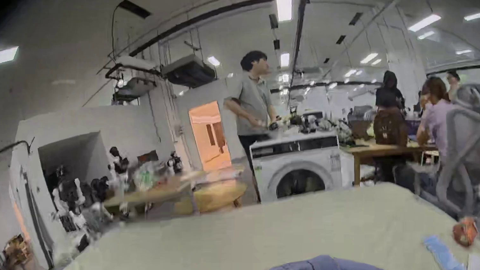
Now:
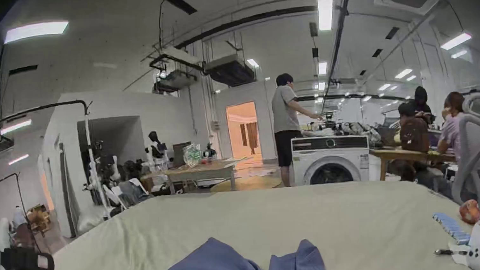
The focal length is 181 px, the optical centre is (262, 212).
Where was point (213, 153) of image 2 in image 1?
[178, 160]
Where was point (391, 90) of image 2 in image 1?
[356, 75]
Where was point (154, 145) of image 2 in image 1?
[116, 161]
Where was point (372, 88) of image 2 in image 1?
[337, 75]
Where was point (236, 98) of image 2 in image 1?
[198, 99]
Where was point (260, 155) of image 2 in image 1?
[228, 154]
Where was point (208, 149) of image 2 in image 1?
[172, 157]
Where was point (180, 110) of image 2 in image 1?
[141, 119]
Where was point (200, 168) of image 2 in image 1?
[155, 192]
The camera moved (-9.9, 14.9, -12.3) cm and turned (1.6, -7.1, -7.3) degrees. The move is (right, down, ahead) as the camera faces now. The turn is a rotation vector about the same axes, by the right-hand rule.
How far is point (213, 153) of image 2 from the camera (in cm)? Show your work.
Match in image 1: (178, 160)
Lens distortion: too large to triangulate
Depth by eye ~ 385.5 cm
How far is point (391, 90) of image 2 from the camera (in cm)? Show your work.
Match in image 1: (356, 75)
Lens distortion: too large to triangulate
Depth by eye ~ 532.7 cm
